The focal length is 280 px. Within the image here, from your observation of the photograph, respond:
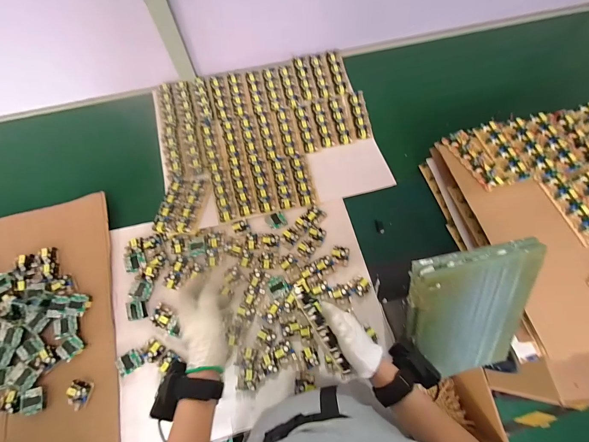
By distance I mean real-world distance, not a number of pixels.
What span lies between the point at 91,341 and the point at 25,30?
6.799 feet

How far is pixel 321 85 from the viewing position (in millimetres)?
729

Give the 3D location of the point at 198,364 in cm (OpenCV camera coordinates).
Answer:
(-12.5, 18.6, 36.4)

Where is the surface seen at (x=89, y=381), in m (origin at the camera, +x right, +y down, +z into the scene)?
(-0.358, 0.281, 0.493)

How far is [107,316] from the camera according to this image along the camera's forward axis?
538mm

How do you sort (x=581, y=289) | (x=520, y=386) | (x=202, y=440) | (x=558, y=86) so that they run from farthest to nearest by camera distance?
1. (x=558, y=86)
2. (x=520, y=386)
3. (x=581, y=289)
4. (x=202, y=440)

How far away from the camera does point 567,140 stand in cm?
57.1

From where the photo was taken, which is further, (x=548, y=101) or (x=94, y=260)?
(x=548, y=101)

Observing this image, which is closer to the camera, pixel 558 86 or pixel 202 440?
pixel 202 440

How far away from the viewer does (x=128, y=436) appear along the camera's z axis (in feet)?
1.543

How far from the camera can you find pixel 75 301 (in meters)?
0.528

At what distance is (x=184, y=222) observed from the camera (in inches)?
22.66

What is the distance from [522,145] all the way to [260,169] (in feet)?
1.789

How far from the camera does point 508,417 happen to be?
117.3 centimetres

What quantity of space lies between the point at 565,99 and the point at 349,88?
2.949 feet

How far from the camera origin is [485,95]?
1201mm

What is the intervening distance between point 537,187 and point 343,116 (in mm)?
430

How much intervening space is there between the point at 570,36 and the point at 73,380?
166.6cm

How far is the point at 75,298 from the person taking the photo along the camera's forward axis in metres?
0.533

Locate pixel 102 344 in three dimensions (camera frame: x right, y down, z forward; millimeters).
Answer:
(-354, 228, 519)

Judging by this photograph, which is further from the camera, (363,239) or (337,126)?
(337,126)

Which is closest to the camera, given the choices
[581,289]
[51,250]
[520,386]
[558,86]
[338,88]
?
[581,289]

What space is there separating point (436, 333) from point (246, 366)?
31.9cm
